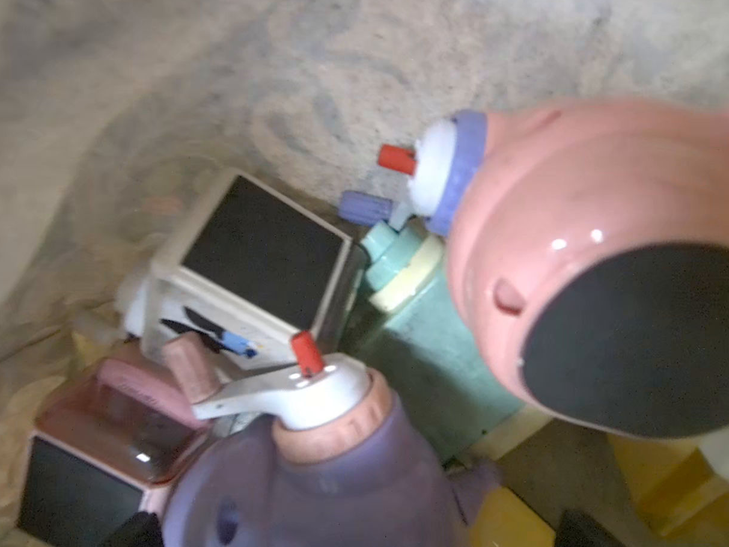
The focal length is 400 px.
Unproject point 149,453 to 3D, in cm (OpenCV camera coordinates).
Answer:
(-7.9, 6.2, 14.3)

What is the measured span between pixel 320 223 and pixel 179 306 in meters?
0.05

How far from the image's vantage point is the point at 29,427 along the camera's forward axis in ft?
0.45

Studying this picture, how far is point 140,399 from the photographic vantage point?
154 mm

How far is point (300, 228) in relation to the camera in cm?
13.9

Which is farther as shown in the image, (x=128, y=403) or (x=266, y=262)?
(x=128, y=403)

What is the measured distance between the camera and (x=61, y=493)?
138 mm

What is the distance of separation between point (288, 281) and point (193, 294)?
29 mm

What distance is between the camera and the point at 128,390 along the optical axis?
0.15 m

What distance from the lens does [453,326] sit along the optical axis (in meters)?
0.14

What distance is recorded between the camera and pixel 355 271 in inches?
5.65

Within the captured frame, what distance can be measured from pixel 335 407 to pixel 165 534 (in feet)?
0.17

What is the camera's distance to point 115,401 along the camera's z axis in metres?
0.15

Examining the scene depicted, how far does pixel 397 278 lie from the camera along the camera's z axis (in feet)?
0.48

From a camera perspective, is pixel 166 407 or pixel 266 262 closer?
pixel 266 262

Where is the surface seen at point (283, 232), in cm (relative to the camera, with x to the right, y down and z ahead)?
(-2.7, -1.2, 13.6)

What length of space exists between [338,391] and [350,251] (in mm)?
51

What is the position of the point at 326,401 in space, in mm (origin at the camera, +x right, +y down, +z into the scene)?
(-11, 32, 107)

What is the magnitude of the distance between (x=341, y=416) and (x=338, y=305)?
3.9 cm

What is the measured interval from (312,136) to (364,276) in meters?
0.05
